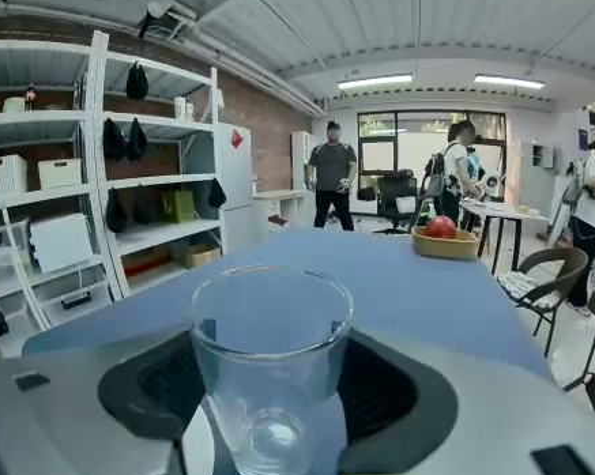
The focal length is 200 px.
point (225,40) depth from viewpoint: 6 ft
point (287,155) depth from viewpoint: 13 ft
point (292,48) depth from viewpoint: 7 ft
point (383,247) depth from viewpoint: 2 ft
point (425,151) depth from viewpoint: 13 ft
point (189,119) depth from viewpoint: 4 ft
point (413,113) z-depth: 13 ft
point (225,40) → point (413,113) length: 13 ft
